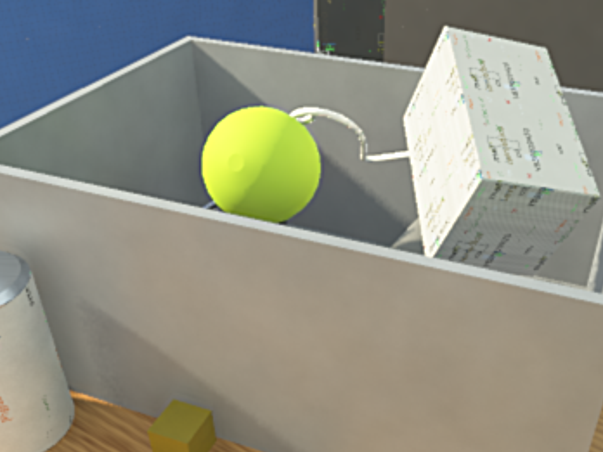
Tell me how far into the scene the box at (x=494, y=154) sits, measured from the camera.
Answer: 0.348 metres
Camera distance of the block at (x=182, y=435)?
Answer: 0.411 metres
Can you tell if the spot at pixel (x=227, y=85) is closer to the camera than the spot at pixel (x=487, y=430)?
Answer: no
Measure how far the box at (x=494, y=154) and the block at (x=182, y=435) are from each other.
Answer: 0.245 metres
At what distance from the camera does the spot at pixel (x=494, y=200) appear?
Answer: 0.348 metres
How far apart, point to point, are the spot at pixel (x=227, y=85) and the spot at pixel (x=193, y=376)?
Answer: 0.288 metres
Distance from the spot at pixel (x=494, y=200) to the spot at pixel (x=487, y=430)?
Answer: 0.120 metres
